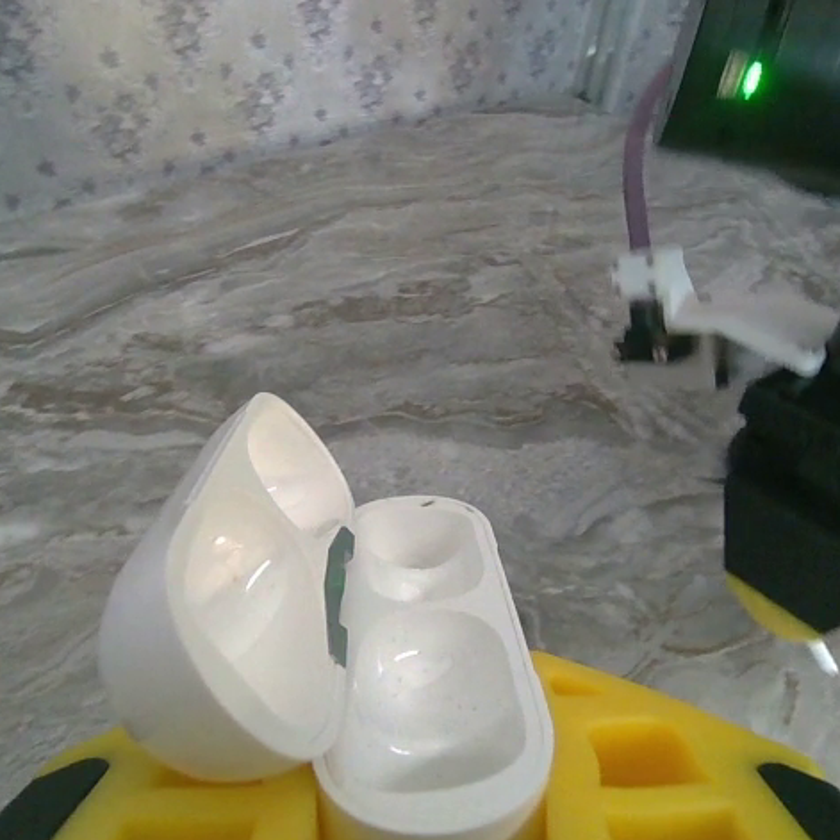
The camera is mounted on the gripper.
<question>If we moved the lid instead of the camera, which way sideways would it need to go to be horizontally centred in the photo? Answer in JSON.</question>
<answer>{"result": "right"}</answer>
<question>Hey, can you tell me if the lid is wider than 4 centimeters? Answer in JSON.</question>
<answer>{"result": false}</answer>
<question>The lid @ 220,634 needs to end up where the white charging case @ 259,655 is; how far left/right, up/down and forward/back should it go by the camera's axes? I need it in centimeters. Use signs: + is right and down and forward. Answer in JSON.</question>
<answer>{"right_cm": 0.3, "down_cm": 0.2, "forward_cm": 0.2}</answer>
